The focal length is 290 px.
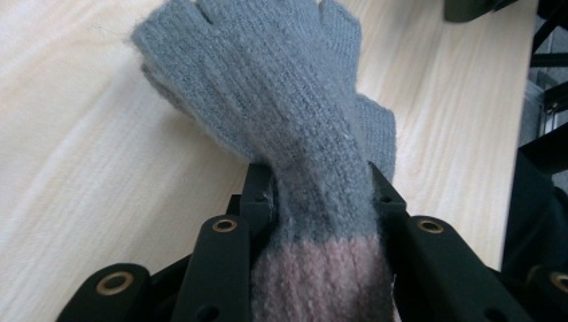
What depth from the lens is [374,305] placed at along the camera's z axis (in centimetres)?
7.0

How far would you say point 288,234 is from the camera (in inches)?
3.01

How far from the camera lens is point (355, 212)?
0.253ft

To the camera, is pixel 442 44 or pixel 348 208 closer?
pixel 348 208

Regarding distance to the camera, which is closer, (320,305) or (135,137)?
(320,305)

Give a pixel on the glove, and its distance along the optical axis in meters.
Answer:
(288,106), 0.082 meters

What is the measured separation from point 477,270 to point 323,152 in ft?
0.143

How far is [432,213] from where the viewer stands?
0.163 meters

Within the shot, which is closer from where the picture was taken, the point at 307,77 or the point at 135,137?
the point at 307,77

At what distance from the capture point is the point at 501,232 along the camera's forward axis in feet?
0.569

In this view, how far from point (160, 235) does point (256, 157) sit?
0.062m

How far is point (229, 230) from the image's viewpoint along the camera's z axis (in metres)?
0.070

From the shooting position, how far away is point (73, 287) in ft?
0.361

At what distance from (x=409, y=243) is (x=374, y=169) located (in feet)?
0.107

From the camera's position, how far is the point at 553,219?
288mm

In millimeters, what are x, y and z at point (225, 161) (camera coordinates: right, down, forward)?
(-28, 0, 138)

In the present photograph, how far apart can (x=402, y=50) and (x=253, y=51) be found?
0.458 ft

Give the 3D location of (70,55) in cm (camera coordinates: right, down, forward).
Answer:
(-9.7, -4.8, 13.1)
